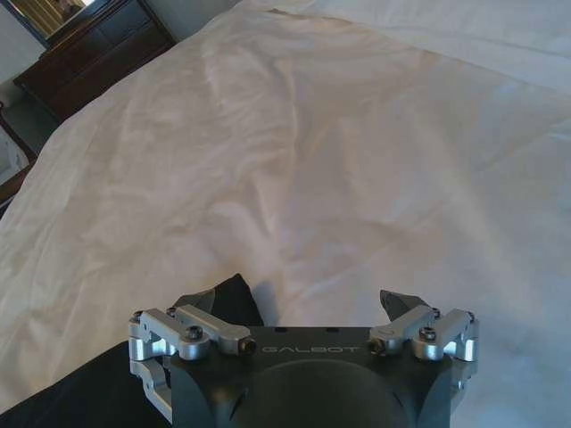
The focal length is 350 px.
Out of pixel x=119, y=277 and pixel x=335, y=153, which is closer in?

pixel x=335, y=153

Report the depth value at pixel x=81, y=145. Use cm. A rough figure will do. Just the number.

98

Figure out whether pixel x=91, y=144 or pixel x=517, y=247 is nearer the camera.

pixel x=517, y=247

